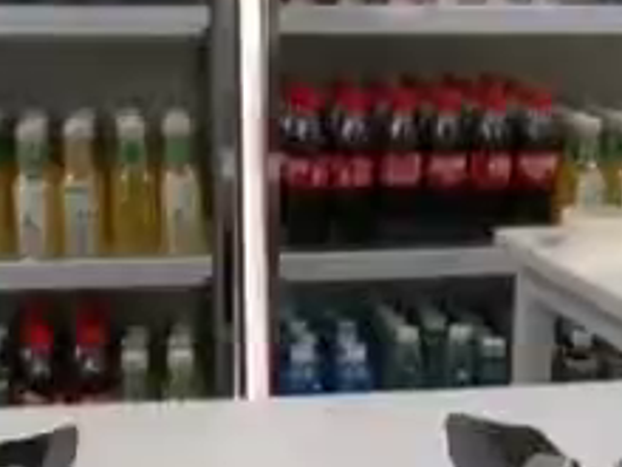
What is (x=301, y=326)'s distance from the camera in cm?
153.9

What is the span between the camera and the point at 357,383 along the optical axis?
141.4 cm

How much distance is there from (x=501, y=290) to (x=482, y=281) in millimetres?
39

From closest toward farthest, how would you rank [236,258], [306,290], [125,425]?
1. [125,425]
2. [236,258]
3. [306,290]

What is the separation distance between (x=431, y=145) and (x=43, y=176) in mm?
571

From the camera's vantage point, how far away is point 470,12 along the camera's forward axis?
1.381 m

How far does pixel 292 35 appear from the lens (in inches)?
63.48

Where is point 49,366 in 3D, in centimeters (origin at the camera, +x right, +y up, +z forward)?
(-38.6, -19.5, 134.9)

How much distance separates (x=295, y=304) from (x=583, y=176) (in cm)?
50.7

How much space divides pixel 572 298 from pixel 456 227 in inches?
14.61

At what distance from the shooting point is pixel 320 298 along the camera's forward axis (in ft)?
5.269

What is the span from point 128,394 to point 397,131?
1.823ft

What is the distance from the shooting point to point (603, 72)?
1785 mm

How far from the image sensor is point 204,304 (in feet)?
4.972

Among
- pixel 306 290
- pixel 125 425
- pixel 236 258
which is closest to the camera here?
pixel 125 425

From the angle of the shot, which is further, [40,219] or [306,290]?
[306,290]

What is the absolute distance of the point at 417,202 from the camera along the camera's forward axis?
142.7cm

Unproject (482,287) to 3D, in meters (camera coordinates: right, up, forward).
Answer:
(0.287, -0.092, 1.613)

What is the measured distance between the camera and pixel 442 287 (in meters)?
1.612

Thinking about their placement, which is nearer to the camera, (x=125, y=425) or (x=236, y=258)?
(x=125, y=425)

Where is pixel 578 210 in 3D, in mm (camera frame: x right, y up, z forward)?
(328, 27, 1184)

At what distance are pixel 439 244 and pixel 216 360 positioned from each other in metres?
0.373
